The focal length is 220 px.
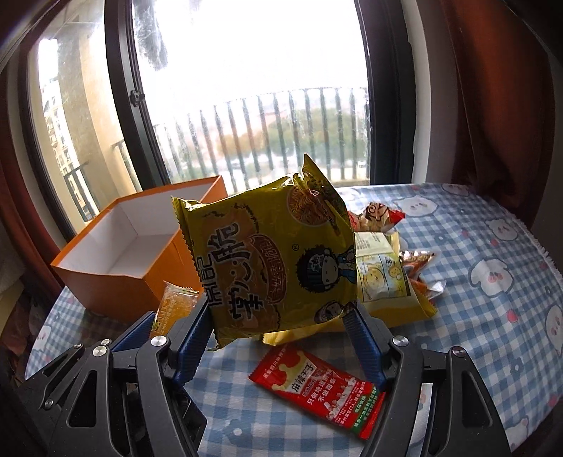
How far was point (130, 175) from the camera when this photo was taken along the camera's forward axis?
2100 millimetres

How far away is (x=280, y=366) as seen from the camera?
188 millimetres

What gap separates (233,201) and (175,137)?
685mm

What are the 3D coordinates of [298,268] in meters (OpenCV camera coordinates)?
(0.008, 0.018, 0.096)

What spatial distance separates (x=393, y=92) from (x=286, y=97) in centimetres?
31.3

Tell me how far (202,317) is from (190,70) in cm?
70.9

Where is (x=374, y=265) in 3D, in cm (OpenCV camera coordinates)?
(9.3, 3.6, 20.3)

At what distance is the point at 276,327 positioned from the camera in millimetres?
97

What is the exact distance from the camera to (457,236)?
0.299 m

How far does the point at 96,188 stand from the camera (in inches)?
73.93

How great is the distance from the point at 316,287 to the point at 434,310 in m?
0.170

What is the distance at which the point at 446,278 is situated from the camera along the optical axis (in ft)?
0.791

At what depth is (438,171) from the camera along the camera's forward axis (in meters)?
0.488

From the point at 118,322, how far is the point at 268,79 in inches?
26.79

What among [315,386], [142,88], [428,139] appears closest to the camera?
[315,386]

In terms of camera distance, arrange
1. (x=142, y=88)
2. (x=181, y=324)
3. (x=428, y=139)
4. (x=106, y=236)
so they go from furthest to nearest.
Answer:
(x=142, y=88) → (x=428, y=139) → (x=106, y=236) → (x=181, y=324)

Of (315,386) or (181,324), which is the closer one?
(181,324)

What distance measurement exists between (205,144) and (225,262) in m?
0.656

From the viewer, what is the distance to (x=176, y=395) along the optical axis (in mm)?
51

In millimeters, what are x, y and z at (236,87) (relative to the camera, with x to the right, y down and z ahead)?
(-132, -422, 540)

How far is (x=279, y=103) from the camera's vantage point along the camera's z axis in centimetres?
57.1

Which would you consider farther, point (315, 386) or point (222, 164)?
point (222, 164)

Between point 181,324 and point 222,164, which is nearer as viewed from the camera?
point 181,324
